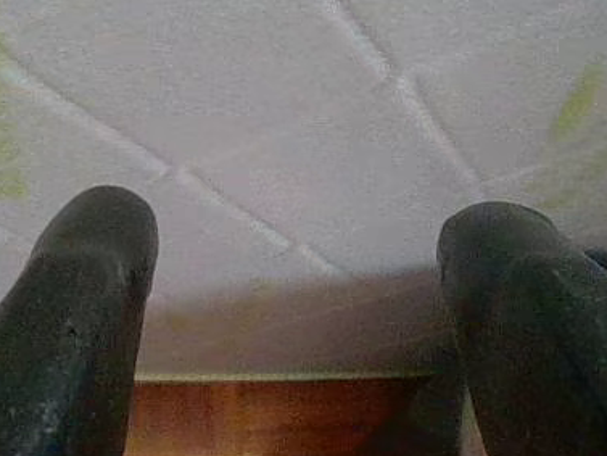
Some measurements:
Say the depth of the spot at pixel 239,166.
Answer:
278 millimeters
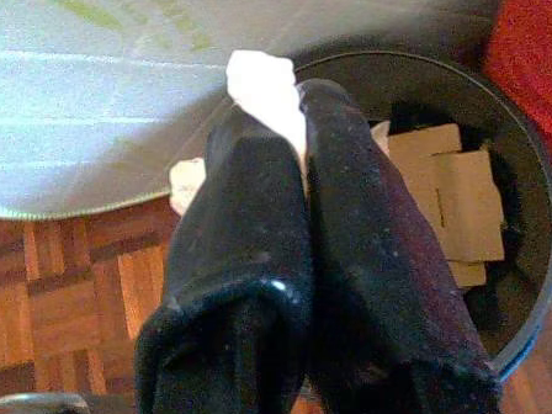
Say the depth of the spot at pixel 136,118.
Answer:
477 millimeters
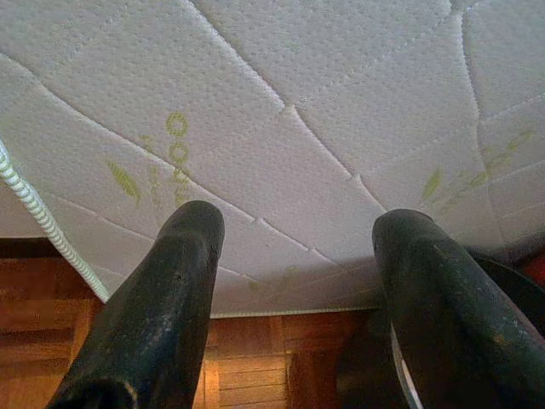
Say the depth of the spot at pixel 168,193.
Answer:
310 millimeters
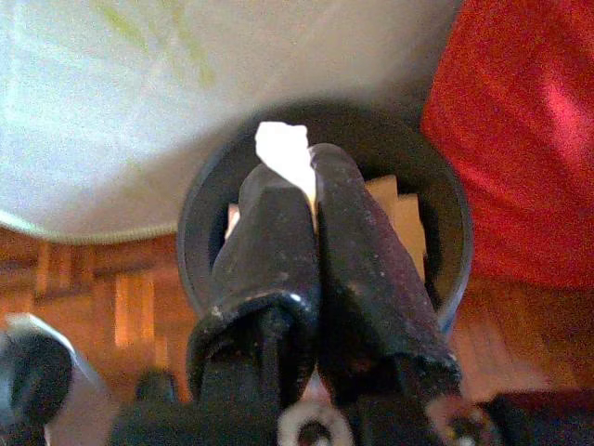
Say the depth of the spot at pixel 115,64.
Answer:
333 millimeters
